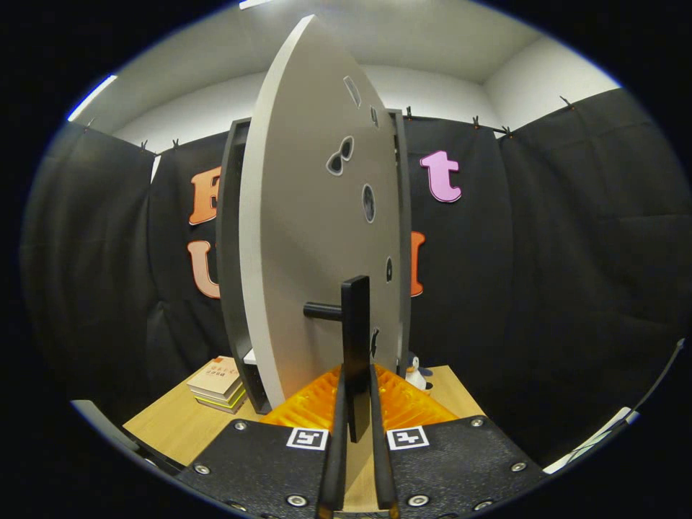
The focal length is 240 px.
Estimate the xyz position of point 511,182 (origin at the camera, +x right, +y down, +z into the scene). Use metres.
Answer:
(0.814, -0.459, 0.908)

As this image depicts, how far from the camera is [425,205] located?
0.936m

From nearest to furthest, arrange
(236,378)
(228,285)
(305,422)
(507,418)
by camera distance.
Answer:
(305,422) → (228,285) → (236,378) → (507,418)

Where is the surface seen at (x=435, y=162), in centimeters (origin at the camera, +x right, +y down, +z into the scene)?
(39.2, -50.7, 92.9)

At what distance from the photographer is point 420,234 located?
940 millimetres

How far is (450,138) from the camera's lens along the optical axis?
0.929 metres

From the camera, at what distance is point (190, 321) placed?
966 millimetres

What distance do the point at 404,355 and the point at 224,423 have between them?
1.965 feet

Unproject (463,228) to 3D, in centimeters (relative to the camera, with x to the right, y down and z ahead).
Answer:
(50.8, -16.1, 92.8)

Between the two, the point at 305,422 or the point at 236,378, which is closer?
the point at 305,422

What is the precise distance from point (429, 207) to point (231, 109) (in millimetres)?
1271

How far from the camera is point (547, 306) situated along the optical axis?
741 mm

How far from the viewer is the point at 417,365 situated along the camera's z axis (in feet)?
2.293

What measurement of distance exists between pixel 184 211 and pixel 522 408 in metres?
2.060

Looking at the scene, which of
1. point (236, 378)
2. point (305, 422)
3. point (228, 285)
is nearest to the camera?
point (305, 422)

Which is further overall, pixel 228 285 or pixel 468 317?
pixel 468 317

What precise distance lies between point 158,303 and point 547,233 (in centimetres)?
186.1

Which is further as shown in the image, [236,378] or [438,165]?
[438,165]

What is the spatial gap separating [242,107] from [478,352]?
196.3 centimetres

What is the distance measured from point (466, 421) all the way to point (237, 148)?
1.997ft

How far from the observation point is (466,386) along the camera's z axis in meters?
0.934

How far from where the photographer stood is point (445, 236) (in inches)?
36.79

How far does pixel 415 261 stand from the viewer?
3.096ft
